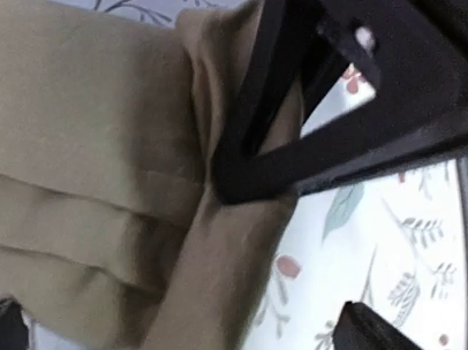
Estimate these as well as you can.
[request] what depth is the garment @ (34, 135) at
In cm, please.
[reply] The depth is 10.5 cm.
[request] Looking at the wrist feed, should the fingers be moved up or down to point at the garment @ (34, 135)?
[reply] Should be up.
[request] Does the garment @ (34, 135) lie left or right of the jaws?
[reply] Pretty sure it's left.
